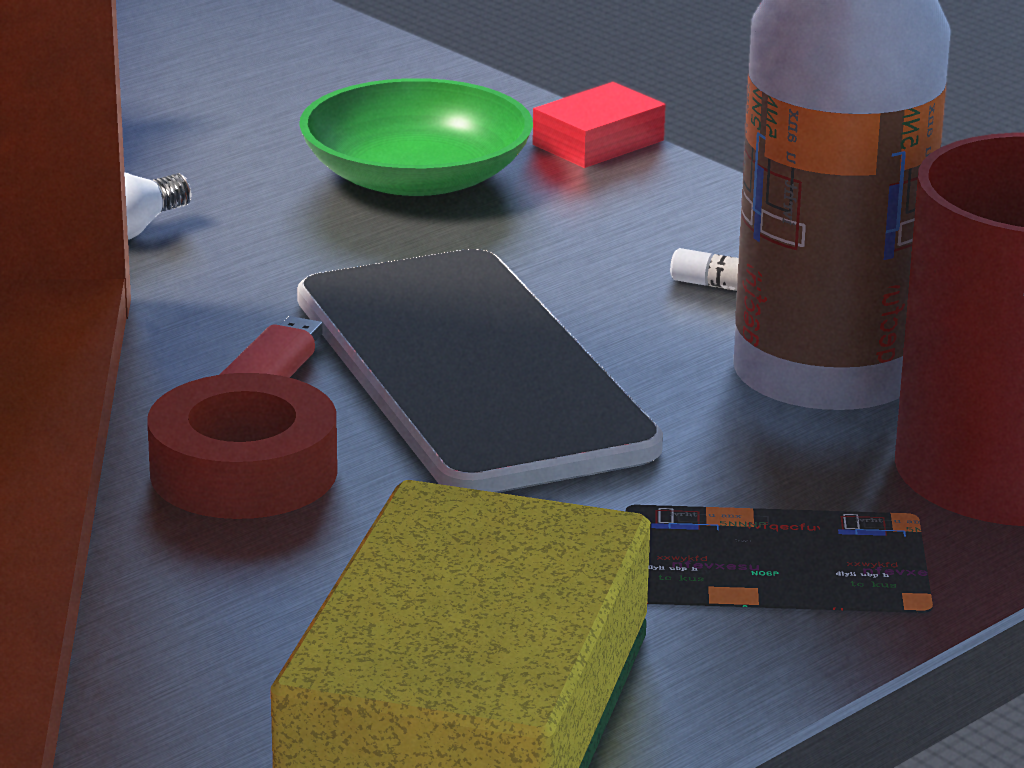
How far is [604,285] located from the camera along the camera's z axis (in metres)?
1.016

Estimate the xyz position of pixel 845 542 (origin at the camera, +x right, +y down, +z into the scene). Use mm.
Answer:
(96, 46, 864)

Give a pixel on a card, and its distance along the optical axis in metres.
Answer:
(786, 559), 0.856 metres

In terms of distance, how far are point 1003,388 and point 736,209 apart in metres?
0.233

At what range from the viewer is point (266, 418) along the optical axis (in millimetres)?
907

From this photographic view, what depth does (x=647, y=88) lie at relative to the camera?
3.697 meters

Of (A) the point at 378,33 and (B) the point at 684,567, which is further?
(A) the point at 378,33

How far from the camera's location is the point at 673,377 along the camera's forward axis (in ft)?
3.139

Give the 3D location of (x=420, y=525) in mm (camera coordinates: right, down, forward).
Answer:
(-24, 38, 796)

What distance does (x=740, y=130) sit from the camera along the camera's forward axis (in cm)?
358.2

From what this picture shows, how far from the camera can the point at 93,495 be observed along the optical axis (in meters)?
0.873

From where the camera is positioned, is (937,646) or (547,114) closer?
(937,646)

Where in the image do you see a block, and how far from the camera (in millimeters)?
(598, 124), 1104 millimeters

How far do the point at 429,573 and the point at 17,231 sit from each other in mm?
261

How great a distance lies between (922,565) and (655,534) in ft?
0.253

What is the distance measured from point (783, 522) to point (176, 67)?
0.414m

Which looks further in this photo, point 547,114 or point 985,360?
point 547,114

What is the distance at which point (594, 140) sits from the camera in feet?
3.618

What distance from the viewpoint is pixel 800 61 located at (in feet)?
2.921
